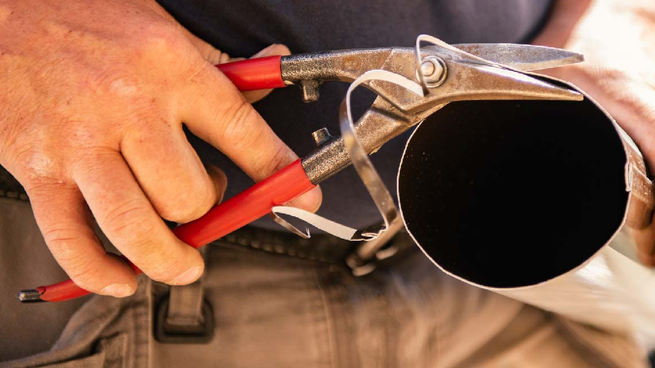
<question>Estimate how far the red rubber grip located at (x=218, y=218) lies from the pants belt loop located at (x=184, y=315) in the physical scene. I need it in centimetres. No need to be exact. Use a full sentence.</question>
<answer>Taking depth into account, the pants belt loop located at (x=184, y=315) and the red rubber grip located at (x=218, y=218) are 9cm apart.</answer>
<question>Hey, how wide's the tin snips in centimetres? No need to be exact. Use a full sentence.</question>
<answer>The tin snips is roughly 8cm across.</answer>
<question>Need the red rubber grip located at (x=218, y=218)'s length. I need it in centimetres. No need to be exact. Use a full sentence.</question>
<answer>The maximum extent of the red rubber grip located at (x=218, y=218) is roughly 12cm.</answer>
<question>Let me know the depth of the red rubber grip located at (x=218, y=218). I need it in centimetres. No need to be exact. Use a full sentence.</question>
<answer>The red rubber grip located at (x=218, y=218) appears at a camera distance of 39cm.</answer>
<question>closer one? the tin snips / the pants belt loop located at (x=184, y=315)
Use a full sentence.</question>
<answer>Out of the tin snips and the pants belt loop located at (x=184, y=315), closest to the camera is the tin snips.</answer>
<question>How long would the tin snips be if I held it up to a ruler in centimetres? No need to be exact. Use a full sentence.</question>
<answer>From one end to the other, the tin snips is roughly 24cm.</answer>
